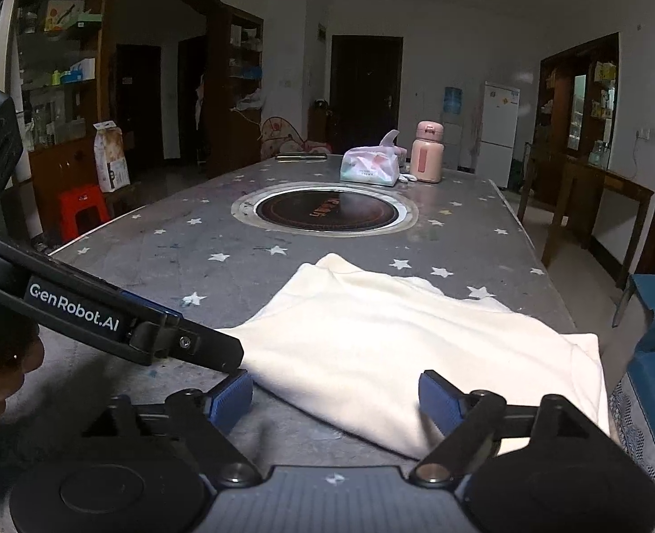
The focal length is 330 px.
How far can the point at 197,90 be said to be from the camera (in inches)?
137.71

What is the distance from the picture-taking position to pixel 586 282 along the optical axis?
1802mm

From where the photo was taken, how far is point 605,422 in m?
0.146

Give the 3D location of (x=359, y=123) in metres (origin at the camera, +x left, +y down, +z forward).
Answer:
(-0.459, -2.134, 4.626)

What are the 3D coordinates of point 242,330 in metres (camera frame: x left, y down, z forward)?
(0.057, 0.042, 0.213)

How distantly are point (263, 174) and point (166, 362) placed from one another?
2.160 feet

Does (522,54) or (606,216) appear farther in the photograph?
(522,54)

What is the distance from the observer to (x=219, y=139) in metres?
3.606

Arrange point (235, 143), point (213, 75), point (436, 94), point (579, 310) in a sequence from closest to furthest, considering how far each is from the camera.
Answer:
point (579, 310) → point (213, 75) → point (235, 143) → point (436, 94)

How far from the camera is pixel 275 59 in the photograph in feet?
12.306

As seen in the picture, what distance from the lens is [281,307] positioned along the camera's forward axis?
0.806 feet

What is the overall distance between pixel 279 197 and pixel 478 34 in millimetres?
4863

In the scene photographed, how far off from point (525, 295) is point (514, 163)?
4.589 meters

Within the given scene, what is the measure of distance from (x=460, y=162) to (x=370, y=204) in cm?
439.0

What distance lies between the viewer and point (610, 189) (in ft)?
5.079

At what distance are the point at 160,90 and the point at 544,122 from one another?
18.398ft

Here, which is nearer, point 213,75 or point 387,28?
point 213,75

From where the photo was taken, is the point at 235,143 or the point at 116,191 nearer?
the point at 116,191

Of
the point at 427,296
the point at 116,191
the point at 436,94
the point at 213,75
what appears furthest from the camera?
the point at 436,94

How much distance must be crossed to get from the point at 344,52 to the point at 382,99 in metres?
0.939

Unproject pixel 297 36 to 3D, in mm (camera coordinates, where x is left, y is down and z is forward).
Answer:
(395, -2996, 3561)

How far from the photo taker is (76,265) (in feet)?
1.159

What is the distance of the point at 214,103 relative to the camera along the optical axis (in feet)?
11.213
